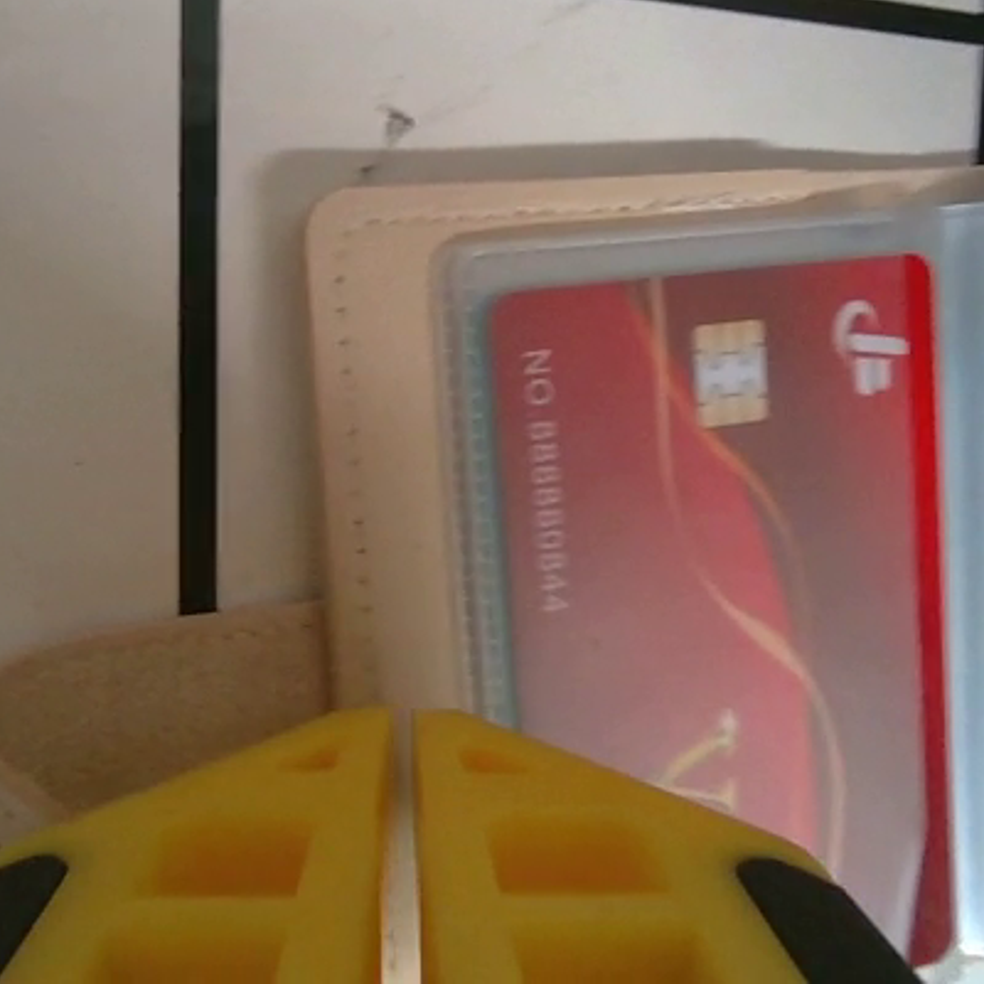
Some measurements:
Question: Is the robot's tool lined up with the red credit card at (719, 436), allowing 0.022 meters of error? True or false?
Answer: false

Question: What distance along the pointing axis separates the jaws from the red credit card at (719, 436)? Report lengths in metres. Digits only.
Answer: 0.023

